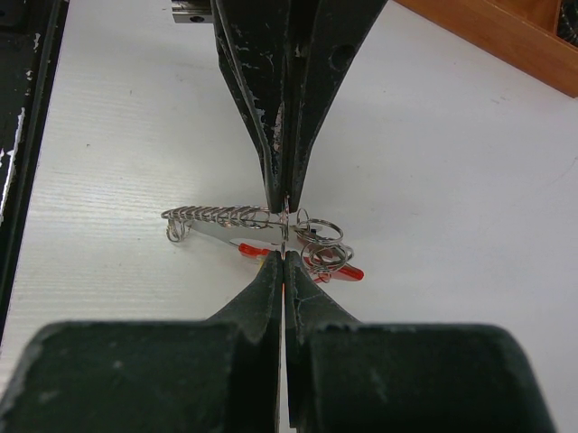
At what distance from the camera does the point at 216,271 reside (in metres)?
0.281

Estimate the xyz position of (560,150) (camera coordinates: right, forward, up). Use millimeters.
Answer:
(321, 413, 80)

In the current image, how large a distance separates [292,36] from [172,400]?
4.10 inches

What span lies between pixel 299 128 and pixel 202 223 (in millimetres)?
167

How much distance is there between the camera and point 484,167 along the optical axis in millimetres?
377

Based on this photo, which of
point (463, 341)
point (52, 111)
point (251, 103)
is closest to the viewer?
point (463, 341)

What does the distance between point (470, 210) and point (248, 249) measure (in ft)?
0.764

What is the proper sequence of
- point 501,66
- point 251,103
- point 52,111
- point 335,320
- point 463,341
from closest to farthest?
point 463,341 → point 335,320 → point 251,103 → point 52,111 → point 501,66

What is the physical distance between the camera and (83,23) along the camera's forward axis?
0.994 ft

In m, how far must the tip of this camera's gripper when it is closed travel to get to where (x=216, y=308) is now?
0.147

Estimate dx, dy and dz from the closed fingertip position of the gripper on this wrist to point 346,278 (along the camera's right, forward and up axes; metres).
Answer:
(0.051, 0.155, -0.035)

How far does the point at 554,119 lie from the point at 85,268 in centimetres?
52.4

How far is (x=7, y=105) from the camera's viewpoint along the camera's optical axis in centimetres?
27.0

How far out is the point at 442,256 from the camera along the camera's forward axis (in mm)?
336

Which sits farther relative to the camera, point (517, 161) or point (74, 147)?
point (517, 161)

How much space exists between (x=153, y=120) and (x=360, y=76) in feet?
0.692

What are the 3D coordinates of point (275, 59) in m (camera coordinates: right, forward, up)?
(-0.004, 0.105, 0.048)

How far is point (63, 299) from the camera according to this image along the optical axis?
25.0 cm

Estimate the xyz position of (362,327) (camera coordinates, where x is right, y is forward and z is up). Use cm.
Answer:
(0.7, 3.4, -1.1)

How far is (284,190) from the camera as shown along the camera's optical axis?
0.505ft

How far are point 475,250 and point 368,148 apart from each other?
0.481ft

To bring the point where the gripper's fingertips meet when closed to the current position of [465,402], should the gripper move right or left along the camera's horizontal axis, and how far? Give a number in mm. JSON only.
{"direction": "right", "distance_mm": 17}

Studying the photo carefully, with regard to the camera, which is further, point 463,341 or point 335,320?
point 335,320

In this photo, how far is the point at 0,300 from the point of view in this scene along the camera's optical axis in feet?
0.790

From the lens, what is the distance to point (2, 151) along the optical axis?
10.29 inches

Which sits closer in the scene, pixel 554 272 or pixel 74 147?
pixel 74 147

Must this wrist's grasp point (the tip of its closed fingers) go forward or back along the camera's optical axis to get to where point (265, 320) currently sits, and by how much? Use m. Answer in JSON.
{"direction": "back", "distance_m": 0.072}
